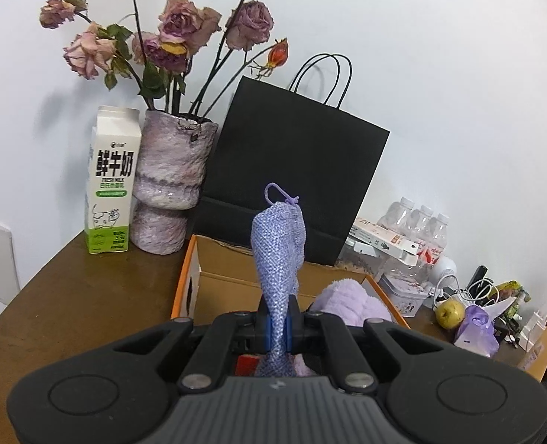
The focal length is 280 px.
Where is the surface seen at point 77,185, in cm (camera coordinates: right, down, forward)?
(-43.8, -8.6, 50.3)

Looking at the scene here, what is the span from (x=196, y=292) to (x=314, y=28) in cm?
51.8

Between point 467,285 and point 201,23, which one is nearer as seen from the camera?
point 201,23

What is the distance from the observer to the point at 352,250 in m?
0.49

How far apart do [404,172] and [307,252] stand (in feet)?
0.96

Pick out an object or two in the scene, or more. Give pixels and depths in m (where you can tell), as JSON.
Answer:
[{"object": "purple mesh pouch", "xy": [278, 252]}, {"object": "black paper bag", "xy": [294, 169], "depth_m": 0.426}, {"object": "milk carton", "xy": [110, 185], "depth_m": 0.363}, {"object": "orange cardboard box", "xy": [185, 281], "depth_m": 0.312}]

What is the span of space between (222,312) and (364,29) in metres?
0.58

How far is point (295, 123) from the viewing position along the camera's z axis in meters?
0.40

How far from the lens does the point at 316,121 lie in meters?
0.40

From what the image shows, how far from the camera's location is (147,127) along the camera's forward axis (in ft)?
1.24

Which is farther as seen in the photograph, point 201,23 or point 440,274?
point 440,274

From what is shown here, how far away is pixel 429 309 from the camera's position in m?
0.59

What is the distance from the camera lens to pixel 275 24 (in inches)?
16.87

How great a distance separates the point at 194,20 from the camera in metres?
0.24

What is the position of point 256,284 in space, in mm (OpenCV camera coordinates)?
(-29, 108, 468)

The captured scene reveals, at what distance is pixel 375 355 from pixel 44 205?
741mm

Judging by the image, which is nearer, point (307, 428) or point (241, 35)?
point (307, 428)

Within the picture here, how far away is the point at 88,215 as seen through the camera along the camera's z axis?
359 mm
